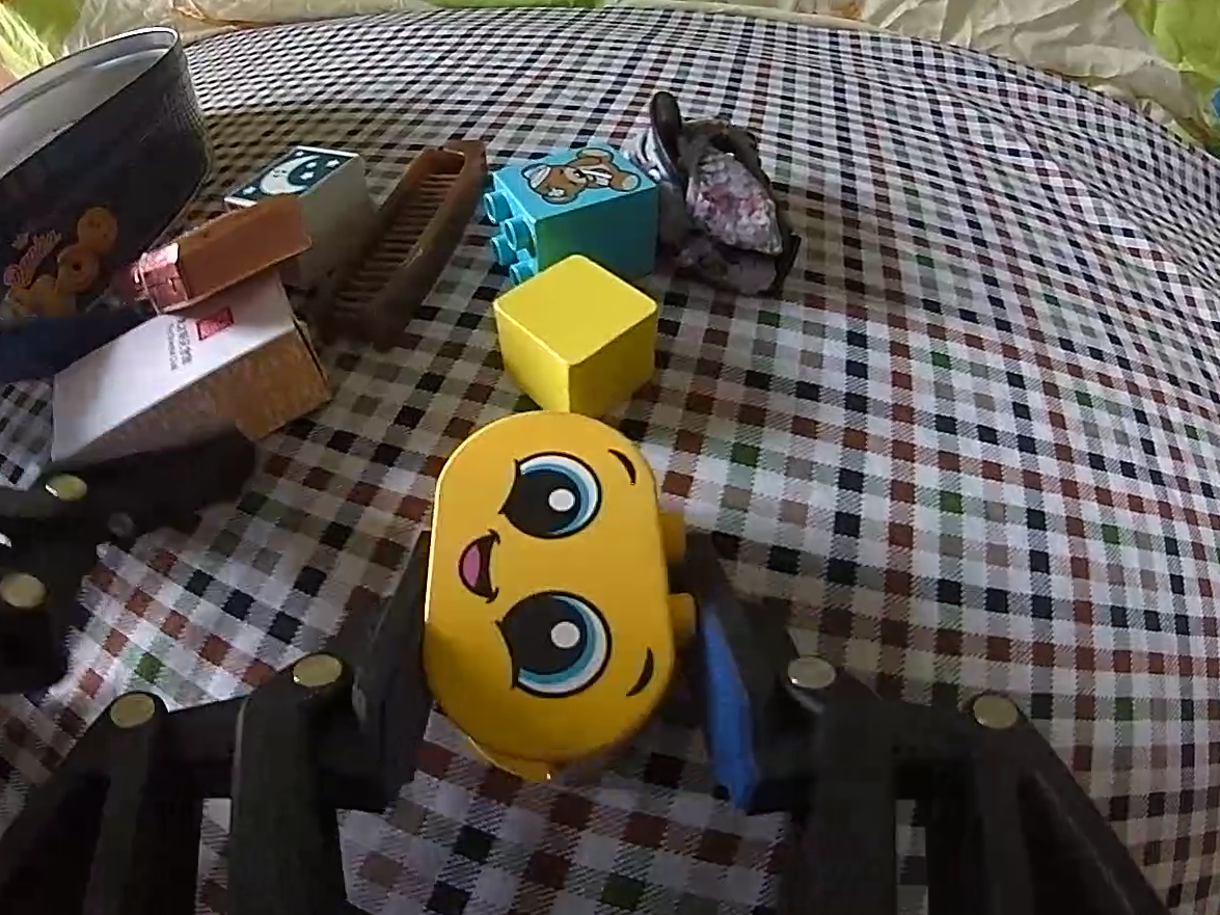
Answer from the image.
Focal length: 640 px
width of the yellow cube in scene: 0.038 m
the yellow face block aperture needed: 0.039 m
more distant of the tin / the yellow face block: the tin
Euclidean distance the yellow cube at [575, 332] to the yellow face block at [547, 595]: 0.066 m
